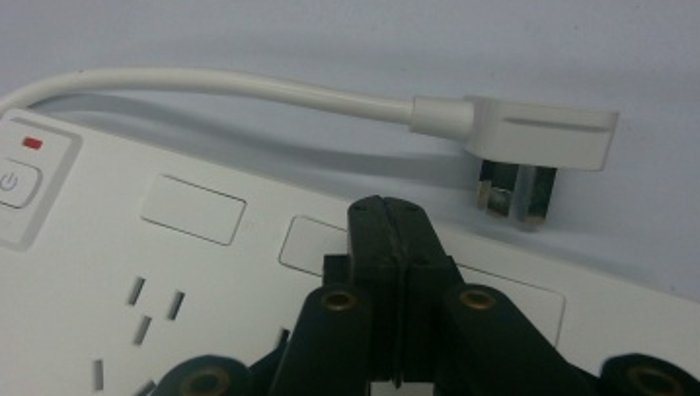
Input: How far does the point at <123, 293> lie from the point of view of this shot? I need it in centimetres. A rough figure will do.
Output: Approximately 12 cm.
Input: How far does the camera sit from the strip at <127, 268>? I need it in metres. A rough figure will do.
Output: Approximately 0.12 m.
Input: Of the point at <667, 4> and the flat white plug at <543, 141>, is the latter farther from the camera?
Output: No.
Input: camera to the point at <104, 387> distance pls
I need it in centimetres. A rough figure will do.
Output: Approximately 11 cm.
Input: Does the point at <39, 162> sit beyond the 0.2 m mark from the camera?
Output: No.
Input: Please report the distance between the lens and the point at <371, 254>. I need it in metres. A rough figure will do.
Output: Approximately 0.08 m.
